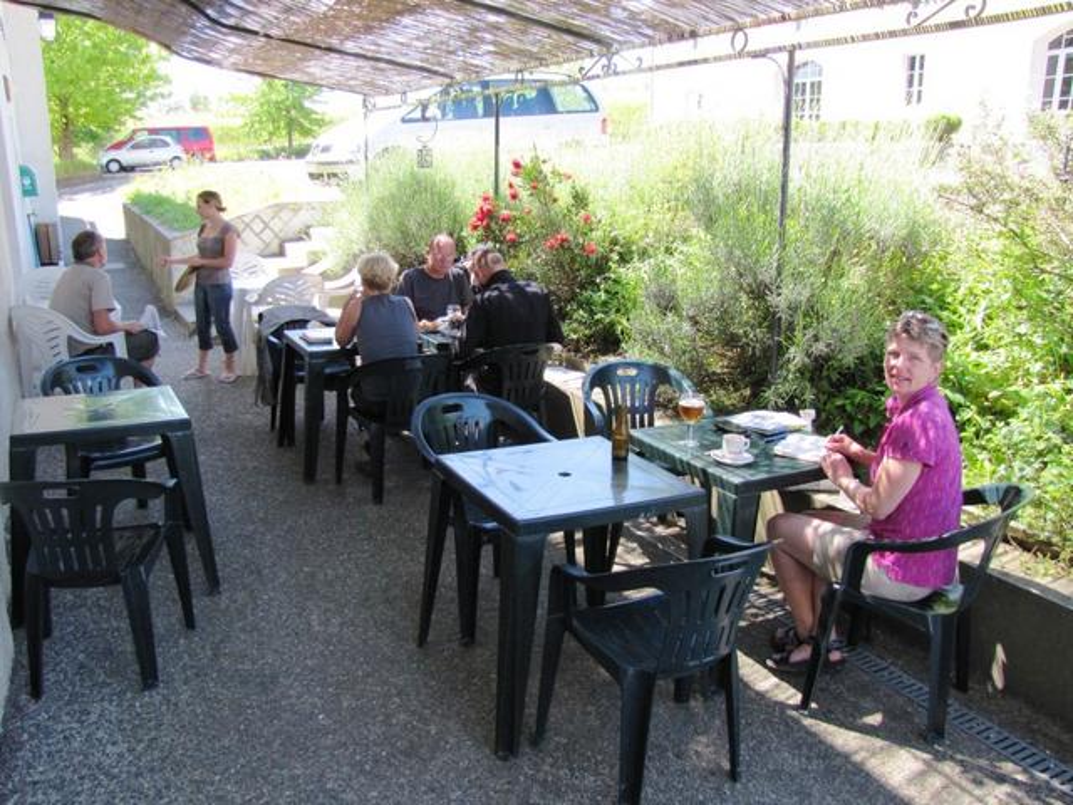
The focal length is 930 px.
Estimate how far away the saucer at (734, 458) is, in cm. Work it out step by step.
Opposite edges: (708, 454), (754, 460)
True size ≈ 17.6 cm
Apparent size = √((754 - 708)² + (460 - 454)²) = 46 px
Depth = focal length × true size / apparent size = 930 × 17.6 / 46 = 355.8 cm
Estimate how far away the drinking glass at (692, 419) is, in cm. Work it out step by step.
Opposite edges: (685, 394), (697, 445)
True size ≈ 20.4 cm
Apparent size = √((697 - 685)² + (445 - 394)²) = 52 px
Depth = focal length × true size / apparent size = 930 × 20.4 / 52 = 364.8 cm
